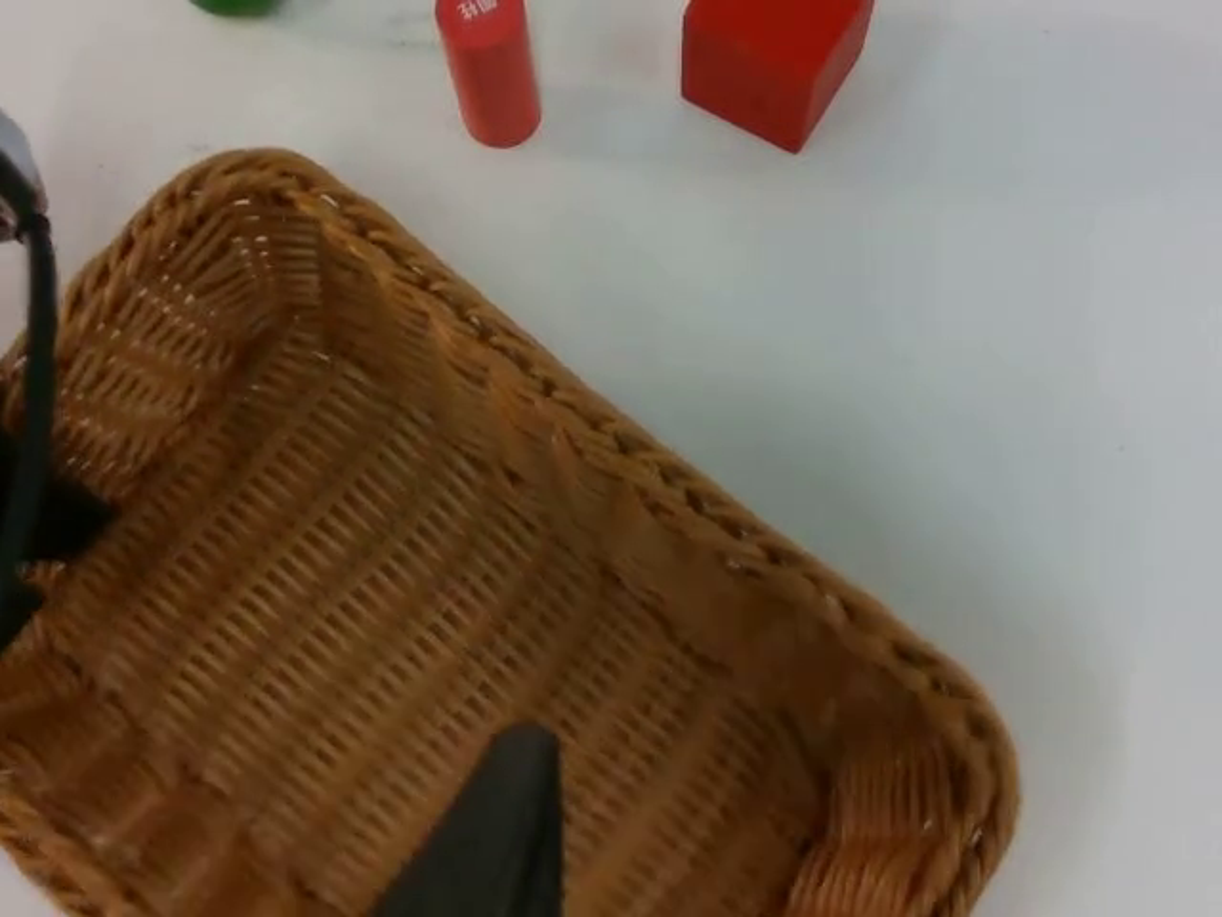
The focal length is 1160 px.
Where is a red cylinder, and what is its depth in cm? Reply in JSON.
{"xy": [491, 71], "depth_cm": 38.6}
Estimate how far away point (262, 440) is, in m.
0.388
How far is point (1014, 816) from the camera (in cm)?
27.6
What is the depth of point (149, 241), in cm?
33.9
